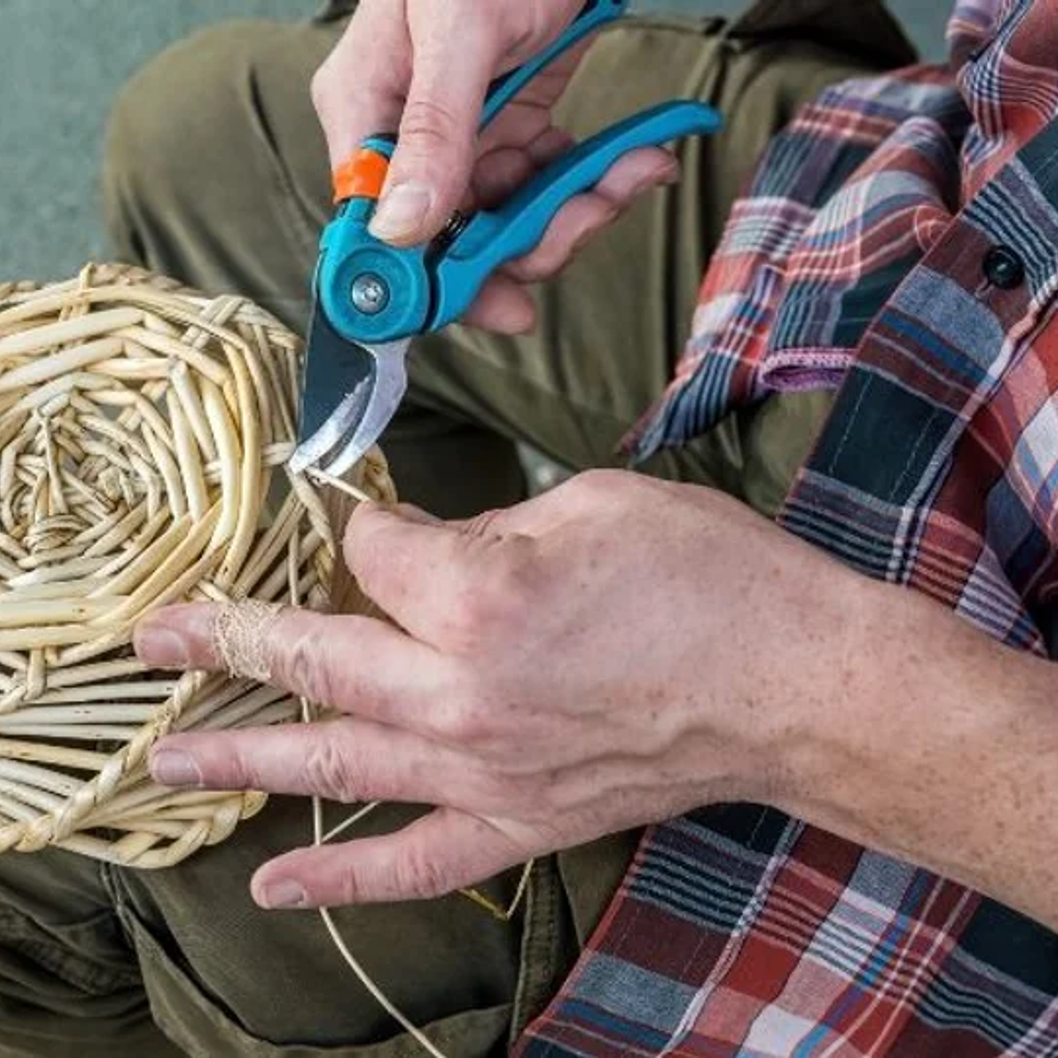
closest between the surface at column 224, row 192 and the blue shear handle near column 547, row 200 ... the blue shear handle near column 547, row 200
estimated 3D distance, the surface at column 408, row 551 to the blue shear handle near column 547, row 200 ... 6 inches
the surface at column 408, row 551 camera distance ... 25 inches
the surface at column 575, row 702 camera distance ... 24 inches
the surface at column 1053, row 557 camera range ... 27 inches
